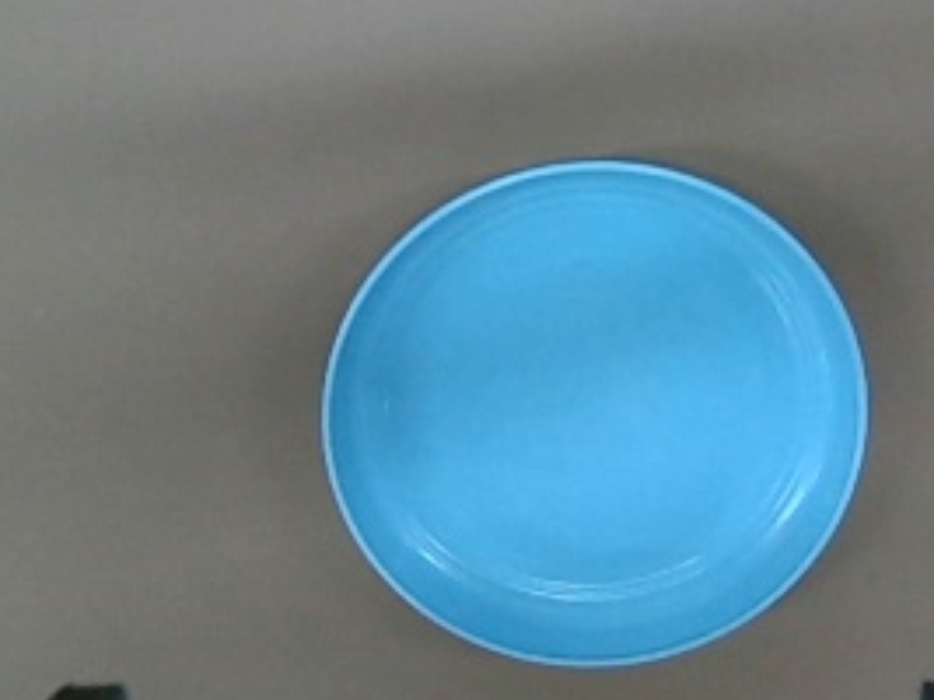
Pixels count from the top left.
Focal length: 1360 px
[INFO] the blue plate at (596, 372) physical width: 19.8 centimetres
